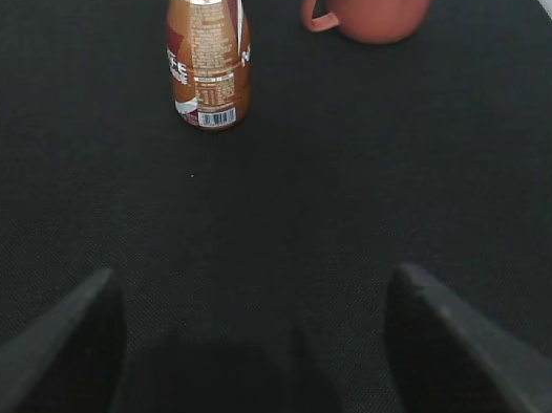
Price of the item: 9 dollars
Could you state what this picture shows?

The picture shows a labelled brown bottle and a reddish mug on a black surface, viewed from above a gripper.

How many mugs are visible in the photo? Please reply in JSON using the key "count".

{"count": 1}

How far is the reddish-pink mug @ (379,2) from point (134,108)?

8.0 inches.

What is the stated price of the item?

The stated price of the item is 9 dollars.

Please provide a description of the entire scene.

A brown bottle with printed labelling and a reddish mug stand on a dark, textured surface, and both are cut off by the top edge of the photo. Two dark, blurred gripper fingers extend into view from the lower corners. The rest of the surface is largely empty.

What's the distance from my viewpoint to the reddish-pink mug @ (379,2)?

15.7 inches.

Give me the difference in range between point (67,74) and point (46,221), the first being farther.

3.0 inches.

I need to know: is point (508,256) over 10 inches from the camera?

Yes.

